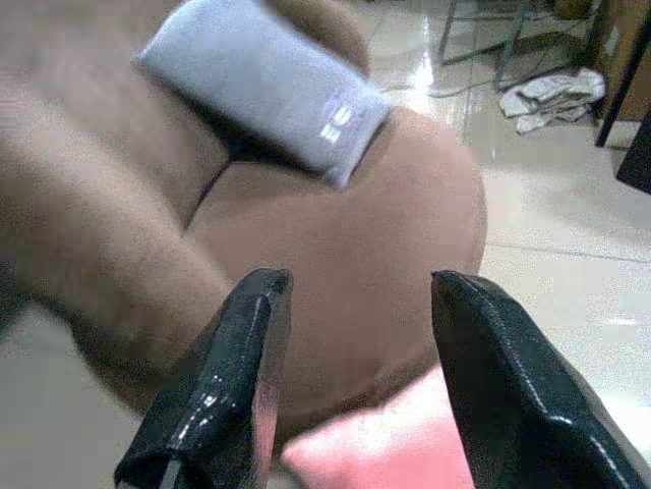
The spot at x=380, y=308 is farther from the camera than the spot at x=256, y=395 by 46.7 cm.
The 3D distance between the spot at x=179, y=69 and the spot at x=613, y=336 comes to 97.4 cm.
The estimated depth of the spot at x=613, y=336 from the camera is 84.9 cm.
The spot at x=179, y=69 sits 66.5 cm from the camera.
